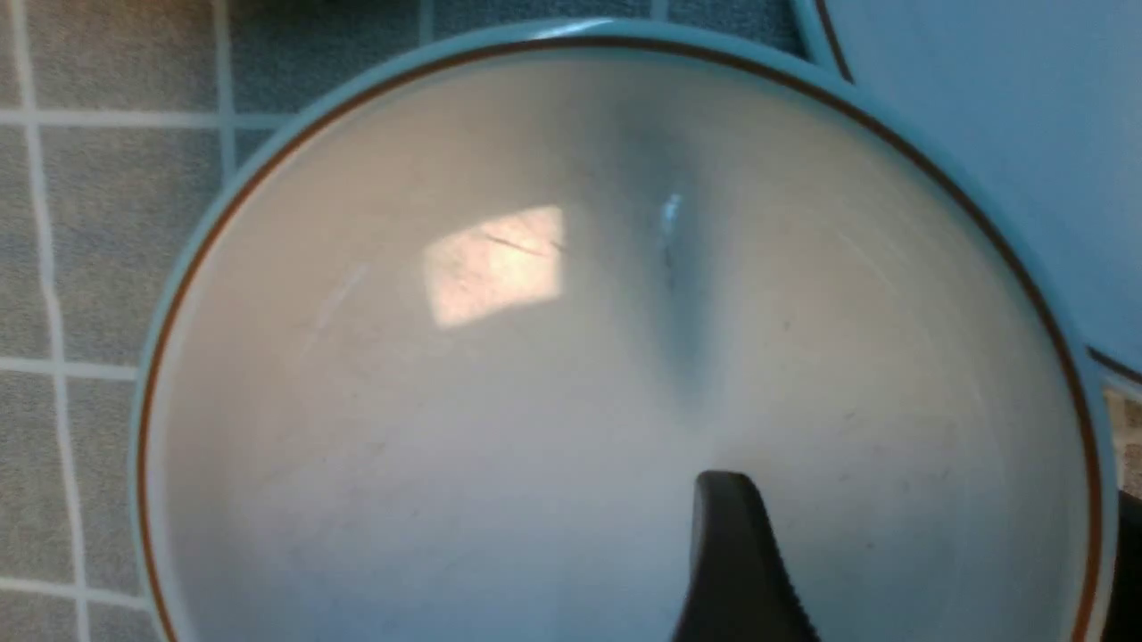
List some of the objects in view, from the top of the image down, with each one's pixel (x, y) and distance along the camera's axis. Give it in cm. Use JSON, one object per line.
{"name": "white plate", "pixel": [1042, 104], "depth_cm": 11.2}
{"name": "gray checkered cloth", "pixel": [121, 121], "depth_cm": 14.2}
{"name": "white plate", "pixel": [463, 352], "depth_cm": 12.2}

